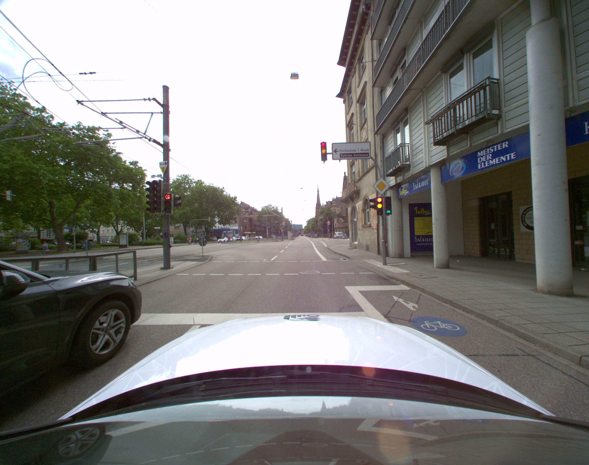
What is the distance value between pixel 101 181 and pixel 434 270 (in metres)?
37.3

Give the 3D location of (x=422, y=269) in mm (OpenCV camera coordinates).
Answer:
(4597, 1406, 8190)

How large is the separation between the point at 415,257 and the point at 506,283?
608cm

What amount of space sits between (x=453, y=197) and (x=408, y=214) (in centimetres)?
258

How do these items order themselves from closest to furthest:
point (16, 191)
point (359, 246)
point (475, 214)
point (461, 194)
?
point (475, 214) → point (461, 194) → point (359, 246) → point (16, 191)

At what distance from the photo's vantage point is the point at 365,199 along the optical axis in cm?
1637

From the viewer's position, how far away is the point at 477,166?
22.0ft

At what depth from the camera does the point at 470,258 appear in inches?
411

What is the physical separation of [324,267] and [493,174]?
8881 millimetres

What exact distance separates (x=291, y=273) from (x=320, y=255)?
7.31 m

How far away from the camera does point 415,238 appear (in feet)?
40.2

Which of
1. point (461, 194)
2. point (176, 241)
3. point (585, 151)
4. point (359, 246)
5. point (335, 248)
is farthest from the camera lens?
point (176, 241)

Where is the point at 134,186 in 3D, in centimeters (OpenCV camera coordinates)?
(-2629, -714, 3535)

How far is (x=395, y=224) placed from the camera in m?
12.1

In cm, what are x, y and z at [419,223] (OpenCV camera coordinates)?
(669, -40, 1225)

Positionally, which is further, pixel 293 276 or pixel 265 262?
pixel 265 262

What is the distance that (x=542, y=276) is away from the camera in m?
4.73

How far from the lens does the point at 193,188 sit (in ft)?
232

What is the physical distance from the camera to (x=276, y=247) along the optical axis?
2529 cm

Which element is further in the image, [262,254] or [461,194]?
[262,254]

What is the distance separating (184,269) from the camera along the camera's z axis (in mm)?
9180

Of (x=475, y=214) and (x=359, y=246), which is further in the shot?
(x=359, y=246)

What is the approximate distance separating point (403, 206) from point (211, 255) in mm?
13358
